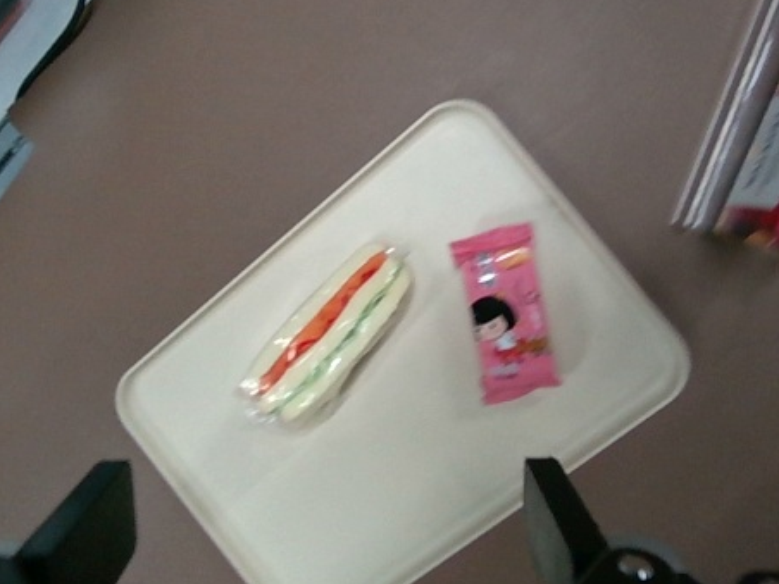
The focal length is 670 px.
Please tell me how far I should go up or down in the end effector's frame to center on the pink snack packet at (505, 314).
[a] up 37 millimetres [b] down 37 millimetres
[b]
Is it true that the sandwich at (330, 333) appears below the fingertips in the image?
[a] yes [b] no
[b]
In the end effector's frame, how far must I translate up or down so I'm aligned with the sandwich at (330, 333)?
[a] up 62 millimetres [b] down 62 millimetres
[b]
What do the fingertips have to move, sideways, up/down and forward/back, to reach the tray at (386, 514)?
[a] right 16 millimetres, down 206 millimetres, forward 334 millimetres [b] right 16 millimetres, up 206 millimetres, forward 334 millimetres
[a]
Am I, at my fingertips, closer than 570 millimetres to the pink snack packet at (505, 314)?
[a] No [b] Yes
[b]
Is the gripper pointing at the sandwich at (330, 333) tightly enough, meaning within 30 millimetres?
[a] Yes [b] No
[b]
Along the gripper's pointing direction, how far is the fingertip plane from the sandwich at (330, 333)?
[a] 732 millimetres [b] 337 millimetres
[b]
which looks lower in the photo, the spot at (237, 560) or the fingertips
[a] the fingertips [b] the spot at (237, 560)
[b]
